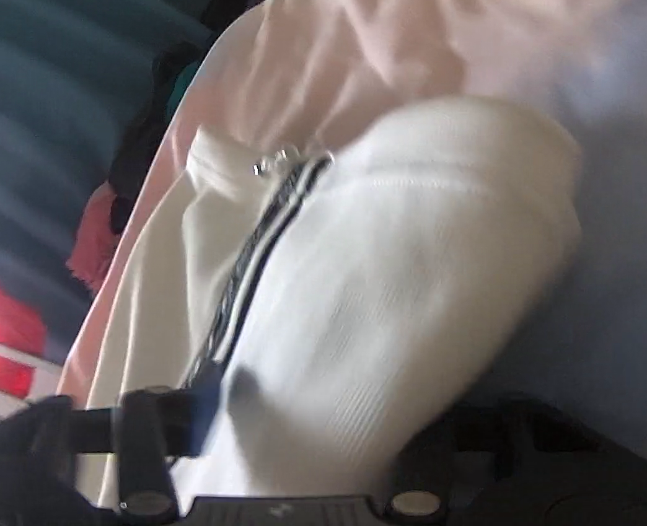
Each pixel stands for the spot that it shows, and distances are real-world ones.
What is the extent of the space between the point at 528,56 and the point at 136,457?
0.18m

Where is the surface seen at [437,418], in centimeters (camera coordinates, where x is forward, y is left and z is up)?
(7.9, -2.1, -2.8)

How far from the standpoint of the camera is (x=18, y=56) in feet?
3.63

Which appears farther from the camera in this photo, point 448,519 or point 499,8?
point 499,8

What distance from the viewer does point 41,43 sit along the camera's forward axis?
44.96 inches

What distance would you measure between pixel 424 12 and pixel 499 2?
4.9 cm

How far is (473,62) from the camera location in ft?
0.58

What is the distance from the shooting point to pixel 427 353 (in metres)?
0.08

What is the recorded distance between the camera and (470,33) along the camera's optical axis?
0.606 feet

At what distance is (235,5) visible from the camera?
1356mm

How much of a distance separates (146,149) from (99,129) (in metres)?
0.34

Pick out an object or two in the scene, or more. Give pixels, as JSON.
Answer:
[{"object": "pale pink bedsheet", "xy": [400, 2]}]

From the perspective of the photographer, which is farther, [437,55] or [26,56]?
[26,56]

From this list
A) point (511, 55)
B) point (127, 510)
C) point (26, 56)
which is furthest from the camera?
point (26, 56)

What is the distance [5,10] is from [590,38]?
1609 millimetres

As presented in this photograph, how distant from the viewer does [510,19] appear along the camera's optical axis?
0.17 meters

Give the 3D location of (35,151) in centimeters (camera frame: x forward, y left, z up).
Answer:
(119.0, 87.9, 35.0)

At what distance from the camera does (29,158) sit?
1.18 meters
